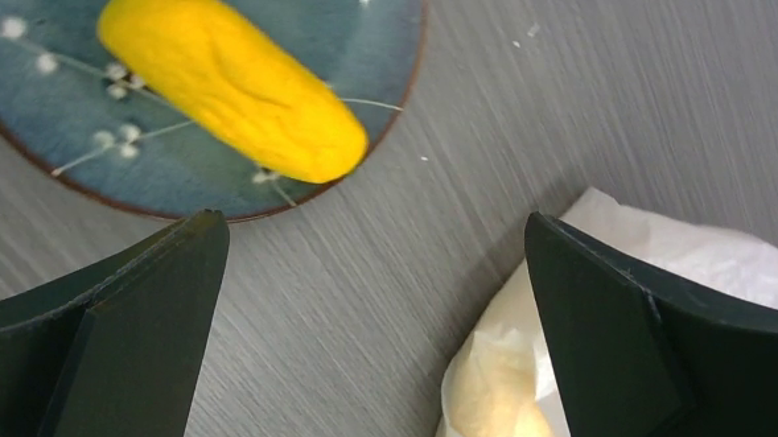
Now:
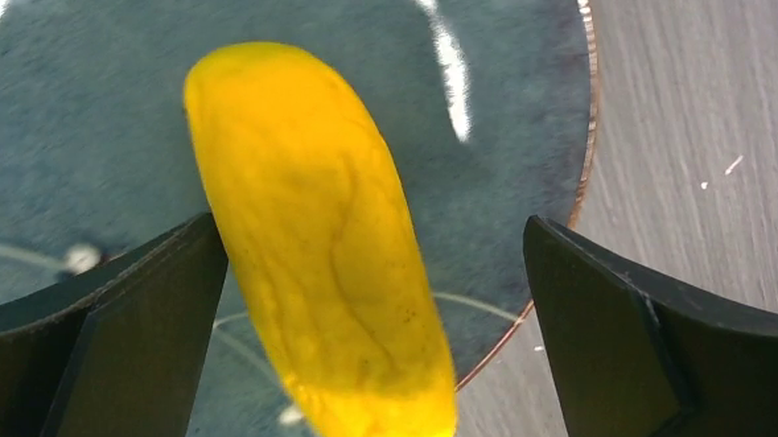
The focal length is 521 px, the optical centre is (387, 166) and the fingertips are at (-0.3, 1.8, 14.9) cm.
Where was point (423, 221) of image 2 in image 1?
[329, 53]
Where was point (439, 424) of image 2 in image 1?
[349, 135]
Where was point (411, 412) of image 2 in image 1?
[324, 133]
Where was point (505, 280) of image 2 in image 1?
[386, 85]
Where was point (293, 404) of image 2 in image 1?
[260, 170]
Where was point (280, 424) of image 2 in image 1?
[253, 184]
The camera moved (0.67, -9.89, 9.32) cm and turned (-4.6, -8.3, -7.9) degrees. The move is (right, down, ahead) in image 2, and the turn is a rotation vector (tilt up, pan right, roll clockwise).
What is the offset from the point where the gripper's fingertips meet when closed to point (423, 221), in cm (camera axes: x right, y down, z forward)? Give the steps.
Match in image 1: (329, 53)
Lens distortion: small
Without the rotation = (329, 53) rotated by (4.6, 8.3, 7.9) degrees = (423, 7)
Parallax in y = 7 - 221 = -214 px
Pixels from centre = 7 - 166 = -159 px
Depth = (focal length × move down - pixels from centre × move ahead) / parallax = (521 × (-9.89) - (-159) × 9.32) / (-214) = (-5152.69 - (-1481.88)) / (-214) = -3670.81 / (-214) = 17.2 cm
Right of the camera = (x - centre x) × depth / focal length = (423 - 387) × 17.2 / 521 = 1.2 cm
Down from the camera = (y - centre y) × depth / focal length = (221 - 166) × 17.2 / 521 = 1.8 cm
From the fingertips = (right, down, depth) - fingertips = (1.2, 1.8, 17.2) - (-0.3, 1.8, 14.9) = (1.5, 0.0, 2.3) cm
If I closed now, would that point be between the fingertips? maybe
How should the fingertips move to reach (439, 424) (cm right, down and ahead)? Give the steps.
Match in image 1: (349, 135)
Lens distortion: small
Without the rotation = (349, 135) rotated by (4.6, 8.3, 7.9) degrees = (432, 93)
Parallax in y = 93 - 424 = -331 px
Pixels from centre = 93 - 166 = -73 px
Depth = (focal length × move down - pixels from centre × move ahead) / parallax = (521 × (-9.89) - (-73) × 9.32) / (-331) = (-5152.69 - (-680.36)) / (-331) = -4472.33 / (-331) = 13.5 cm
Right of the camera = (x - centre x) × depth / focal length = (439 - 387) × 13.5 / 521 = 1.3 cm
Down from the camera = (y - centre y) × depth / focal length = (424 - 166) × 13.5 / 521 = 6.7 cm
From the fingertips = (right, down, depth) - fingertips = (1.3, 6.7, 13.5) - (-0.3, 1.8, 14.9) = (1.6, 4.9, -1.4) cm
If I closed now, would that point be between the fingertips? no
